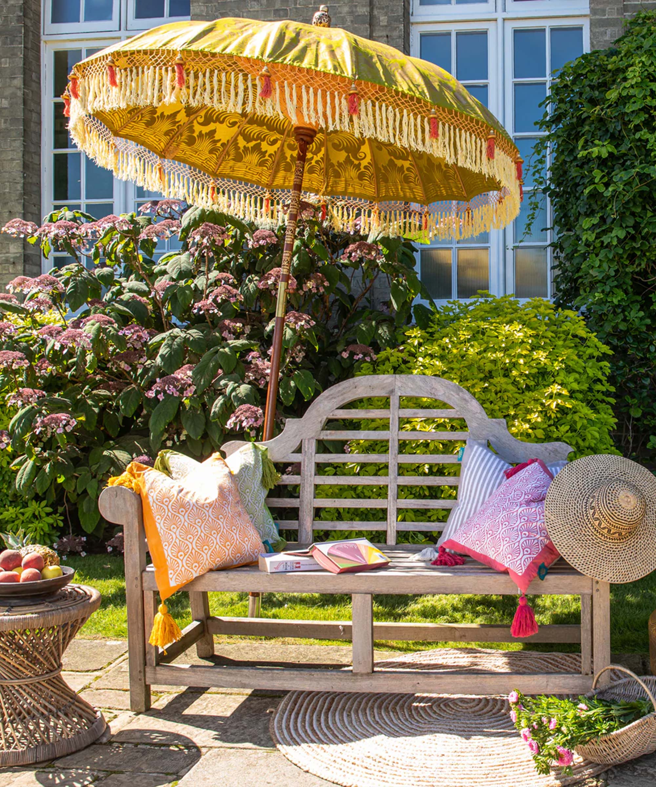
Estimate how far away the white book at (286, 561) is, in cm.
277.9
